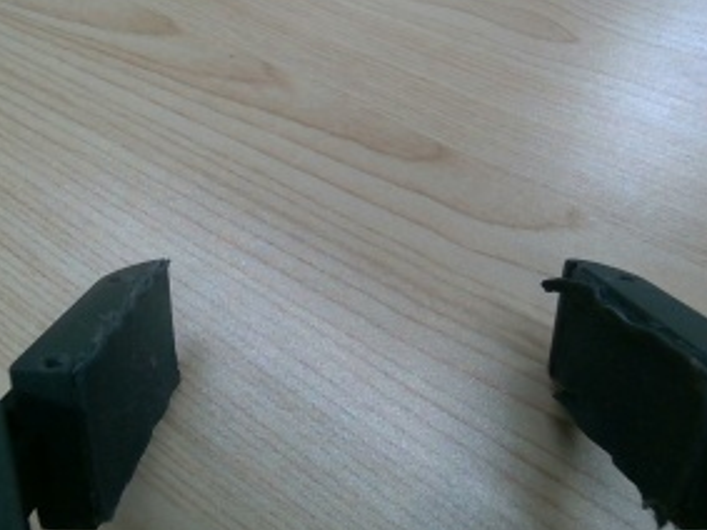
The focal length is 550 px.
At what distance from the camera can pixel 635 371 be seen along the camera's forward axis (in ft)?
0.24

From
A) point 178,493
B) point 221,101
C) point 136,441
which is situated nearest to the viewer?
point 136,441

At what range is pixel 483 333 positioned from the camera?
0.11m

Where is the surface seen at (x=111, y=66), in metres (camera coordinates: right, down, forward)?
(-0.065, -0.054, 0.142)

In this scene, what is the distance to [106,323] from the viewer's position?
0.07m

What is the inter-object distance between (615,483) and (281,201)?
85 mm

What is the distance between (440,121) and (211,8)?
0.08 metres

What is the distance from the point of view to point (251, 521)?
0.297 feet

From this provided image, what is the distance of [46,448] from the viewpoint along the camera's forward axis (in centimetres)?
5.8

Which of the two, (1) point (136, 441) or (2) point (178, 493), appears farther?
(2) point (178, 493)

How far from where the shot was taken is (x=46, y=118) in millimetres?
132

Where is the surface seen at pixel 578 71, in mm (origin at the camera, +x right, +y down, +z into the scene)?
(60, -52, 148)

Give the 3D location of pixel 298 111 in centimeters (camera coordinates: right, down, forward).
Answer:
(-1.4, -3.9, 13.7)

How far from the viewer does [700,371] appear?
64 mm

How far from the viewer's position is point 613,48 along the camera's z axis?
0.503 feet

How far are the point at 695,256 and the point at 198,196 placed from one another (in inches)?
4.32

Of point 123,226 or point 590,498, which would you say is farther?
point 123,226

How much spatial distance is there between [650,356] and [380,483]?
0.05 meters

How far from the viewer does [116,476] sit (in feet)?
0.22

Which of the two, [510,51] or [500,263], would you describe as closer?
[500,263]

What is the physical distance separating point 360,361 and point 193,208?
0.05 m

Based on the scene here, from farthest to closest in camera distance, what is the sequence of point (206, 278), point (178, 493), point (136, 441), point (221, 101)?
point (221, 101), point (206, 278), point (178, 493), point (136, 441)

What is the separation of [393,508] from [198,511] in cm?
3.3
